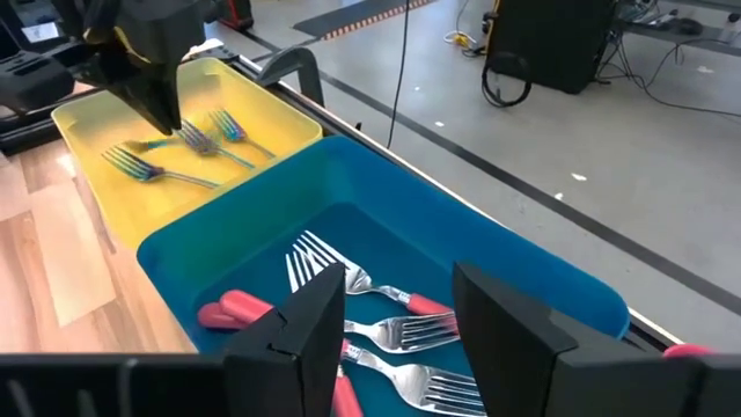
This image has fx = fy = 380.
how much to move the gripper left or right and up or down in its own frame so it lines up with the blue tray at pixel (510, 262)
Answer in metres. You'd move 0.086 m to the right and 0.066 m down.
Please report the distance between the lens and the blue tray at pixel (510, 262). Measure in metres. Maybe 0.254 m.
